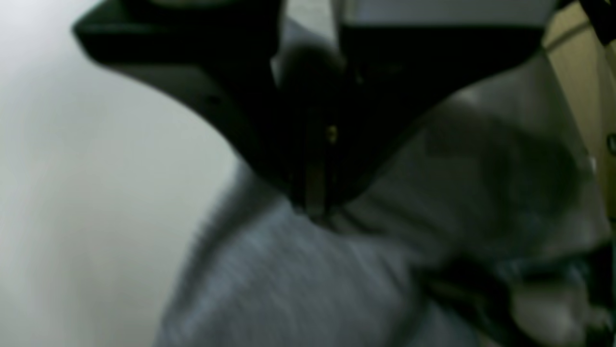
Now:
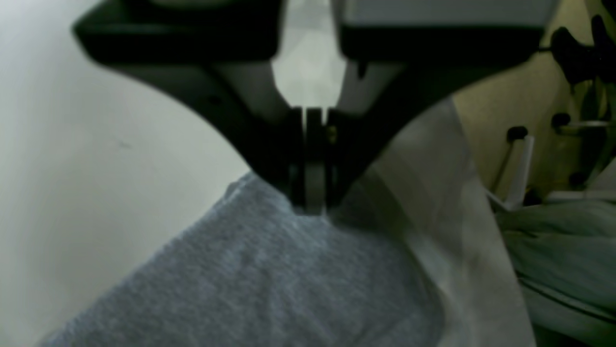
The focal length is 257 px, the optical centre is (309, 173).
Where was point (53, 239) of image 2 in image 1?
[162, 234]
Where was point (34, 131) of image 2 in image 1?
[156, 122]
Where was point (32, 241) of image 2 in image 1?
[140, 236]
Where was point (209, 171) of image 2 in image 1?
hidden
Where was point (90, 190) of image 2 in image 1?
[204, 182]
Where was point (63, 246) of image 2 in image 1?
[172, 242]
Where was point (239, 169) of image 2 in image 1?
hidden
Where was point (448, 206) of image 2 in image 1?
[565, 207]
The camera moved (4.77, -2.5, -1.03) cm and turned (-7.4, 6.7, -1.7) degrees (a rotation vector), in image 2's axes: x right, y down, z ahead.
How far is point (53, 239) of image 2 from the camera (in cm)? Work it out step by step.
Same point in image 1: (162, 234)
Lens distortion: small
With the camera's turn undone = (162, 234) rotated by (7.4, -6.7, 1.7) degrees = (122, 198)
Shift in x = 122 - 53 = 69 px
Pixels from centre = 122 - 309 = -187 px
Depth = (focal length * move right - pixels from centre * move ahead) / shift = (257 * 4.77 - (-187) * (-1.03)) / 69 = (1225.89 - 192.61) / 69 = 1033.28 / 69 = 15.0 cm
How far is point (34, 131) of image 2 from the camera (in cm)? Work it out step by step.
Same point in image 1: (156, 122)
Lens distortion: small
With the camera's turn undone = (156, 122) rotated by (7.4, -6.7, 1.7) degrees = (107, 75)
Shift in x = 107 - 34 = 73 px
Pixels from centre = 107 - 309 = -202 px
Depth = (focal length * move right - pixels from centre * move ahead) / shift = (257 * 4.77 - (-202) * (-1.03)) / 73 = (1225.89 - 208.06) / 73 = 1017.83 / 73 = 13.9 cm
